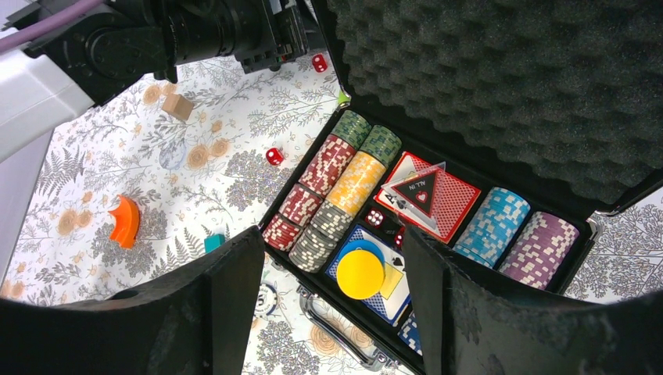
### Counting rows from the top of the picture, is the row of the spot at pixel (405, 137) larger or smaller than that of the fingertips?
smaller

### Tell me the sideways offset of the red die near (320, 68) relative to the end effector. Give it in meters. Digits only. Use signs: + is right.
-0.019

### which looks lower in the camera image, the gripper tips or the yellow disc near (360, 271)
the yellow disc near (360, 271)

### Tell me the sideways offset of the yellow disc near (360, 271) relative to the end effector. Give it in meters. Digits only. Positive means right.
0.027

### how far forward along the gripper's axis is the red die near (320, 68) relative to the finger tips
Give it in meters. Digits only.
0.361

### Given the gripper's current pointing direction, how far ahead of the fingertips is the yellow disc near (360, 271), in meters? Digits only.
0.078

